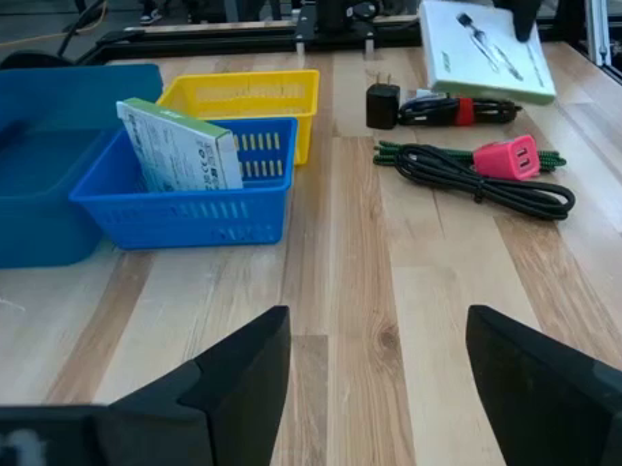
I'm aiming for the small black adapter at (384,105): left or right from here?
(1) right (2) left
1
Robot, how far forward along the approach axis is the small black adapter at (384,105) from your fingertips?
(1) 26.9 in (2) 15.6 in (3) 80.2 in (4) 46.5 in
2
